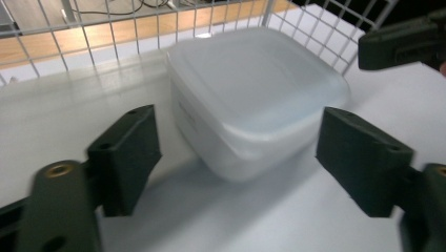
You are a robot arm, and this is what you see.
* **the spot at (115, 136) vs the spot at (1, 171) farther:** spot at (1, 171)
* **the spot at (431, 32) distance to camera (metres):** 0.157
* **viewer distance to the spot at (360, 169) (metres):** 0.082
